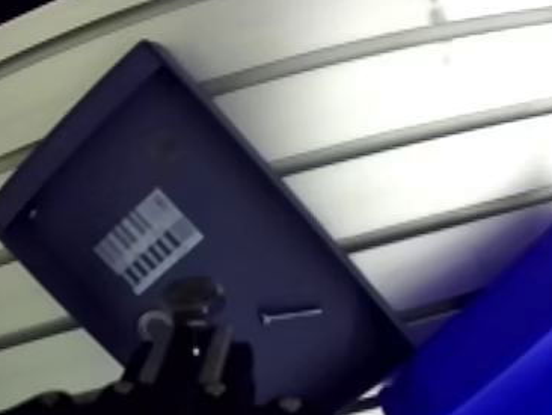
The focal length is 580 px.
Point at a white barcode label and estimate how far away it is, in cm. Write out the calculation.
Location: (154, 234)
Opposite edges: (124, 217), (171, 266)
Size in pixels = sqrt((171 - 124)**2 + (266 - 217)**2) = 68 px
Physical size ~ 3.6 cm
Depth = focal length * physical size / size in pixels = 580 * 3.6 / 68 = 30.7 cm
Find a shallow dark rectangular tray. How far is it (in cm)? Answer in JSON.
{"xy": [144, 147], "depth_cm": 27.9}
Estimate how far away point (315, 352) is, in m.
0.324
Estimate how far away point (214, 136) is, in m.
0.280
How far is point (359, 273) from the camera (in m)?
0.286
